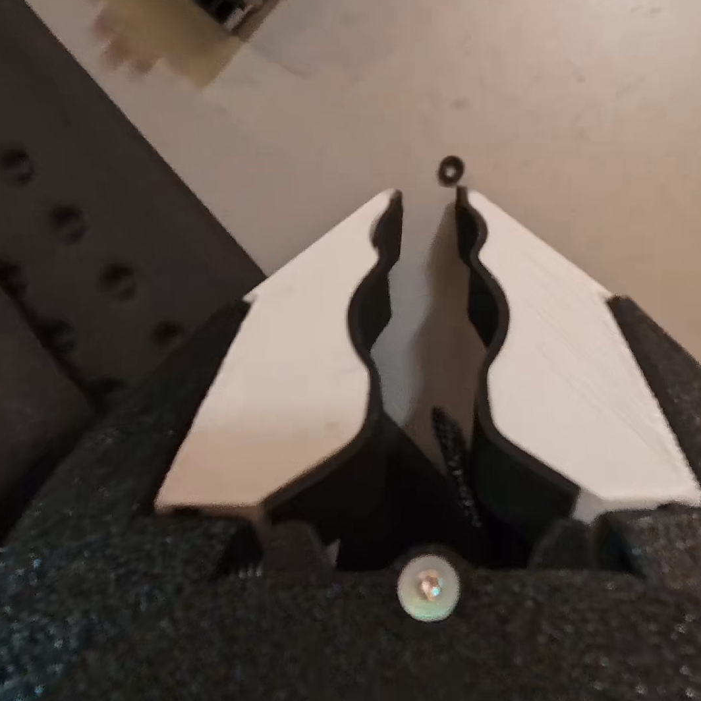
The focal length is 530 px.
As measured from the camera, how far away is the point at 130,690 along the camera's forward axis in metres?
0.06

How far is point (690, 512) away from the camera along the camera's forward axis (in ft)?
0.20

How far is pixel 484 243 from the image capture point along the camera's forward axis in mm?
105

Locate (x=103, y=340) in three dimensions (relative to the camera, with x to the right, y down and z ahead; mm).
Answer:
(-66, -6, 163)

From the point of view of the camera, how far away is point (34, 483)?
0.14 meters

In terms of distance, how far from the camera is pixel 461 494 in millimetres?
168

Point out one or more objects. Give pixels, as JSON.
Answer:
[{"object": "small black ring", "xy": [450, 169]}]

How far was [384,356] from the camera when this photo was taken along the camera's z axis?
0.17 m

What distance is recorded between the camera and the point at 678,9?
12.3 cm

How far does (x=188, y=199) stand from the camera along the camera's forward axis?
16.4cm

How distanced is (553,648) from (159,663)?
0.04 m

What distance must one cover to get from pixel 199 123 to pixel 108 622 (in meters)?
0.14

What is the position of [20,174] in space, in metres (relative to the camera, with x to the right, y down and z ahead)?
(-0.090, -0.052, 0.158)
